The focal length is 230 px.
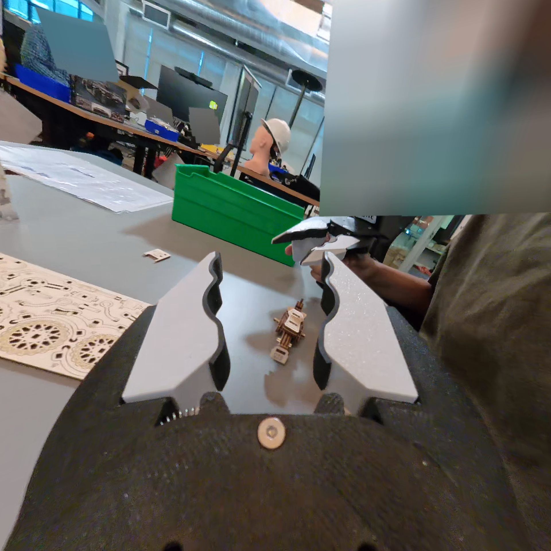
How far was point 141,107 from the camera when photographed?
2324 millimetres

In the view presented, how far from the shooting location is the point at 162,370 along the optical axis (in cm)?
6.7

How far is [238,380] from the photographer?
197mm

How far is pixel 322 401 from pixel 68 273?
27.1cm

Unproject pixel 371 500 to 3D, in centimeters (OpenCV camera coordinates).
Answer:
(1.7, 4.0, 4.1)

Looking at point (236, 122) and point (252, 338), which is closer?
point (252, 338)

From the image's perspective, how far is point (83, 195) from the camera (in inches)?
15.37

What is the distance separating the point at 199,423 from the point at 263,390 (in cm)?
16.0

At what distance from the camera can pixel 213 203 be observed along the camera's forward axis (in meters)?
0.436

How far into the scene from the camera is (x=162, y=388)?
0.205 feet

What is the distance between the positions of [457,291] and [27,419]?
0.394 metres

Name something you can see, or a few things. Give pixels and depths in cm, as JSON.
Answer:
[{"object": "grey table", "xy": [89, 238], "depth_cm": 29.0}, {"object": "part-built wooden model", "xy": [288, 331], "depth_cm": 22.4}, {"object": "green bin", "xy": [235, 208], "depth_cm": 43.9}]

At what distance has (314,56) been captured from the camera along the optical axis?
4.152 metres

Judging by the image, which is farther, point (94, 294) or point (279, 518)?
point (94, 294)

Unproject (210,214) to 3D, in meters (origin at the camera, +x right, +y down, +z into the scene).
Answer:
(-0.125, -0.118, 0.448)

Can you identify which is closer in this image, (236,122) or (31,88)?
(236,122)

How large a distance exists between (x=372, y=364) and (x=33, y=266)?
29.0 cm

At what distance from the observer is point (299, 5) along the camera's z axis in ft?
11.418
